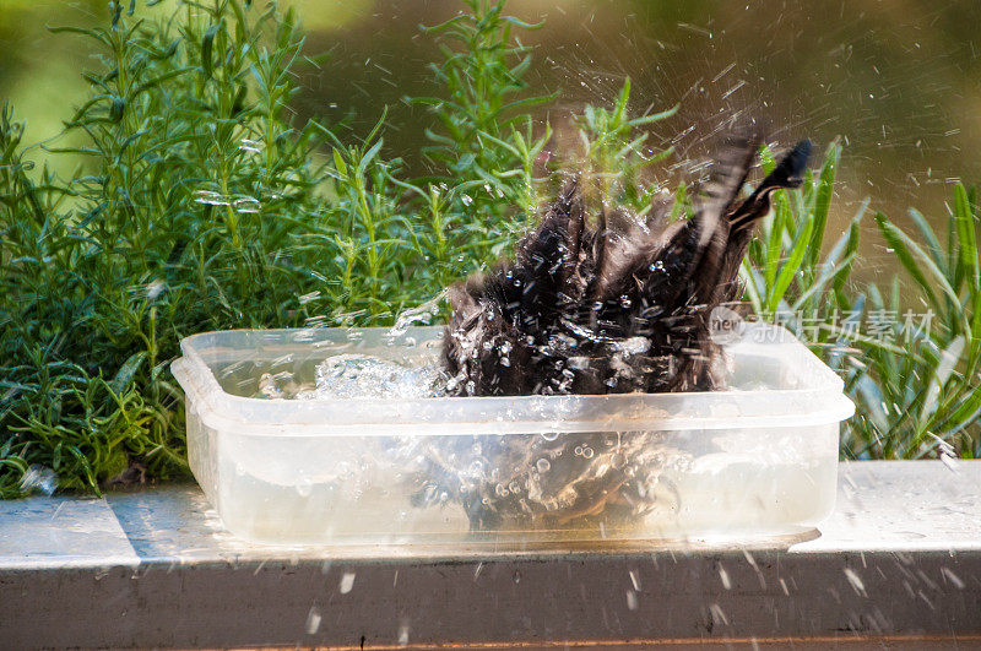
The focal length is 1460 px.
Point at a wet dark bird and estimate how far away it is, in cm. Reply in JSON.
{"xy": [592, 347], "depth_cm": 59.5}
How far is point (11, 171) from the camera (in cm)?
73.2
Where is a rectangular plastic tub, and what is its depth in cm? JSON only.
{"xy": [507, 451], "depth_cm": 57.1}
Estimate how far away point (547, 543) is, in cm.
58.9
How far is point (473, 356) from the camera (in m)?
0.613
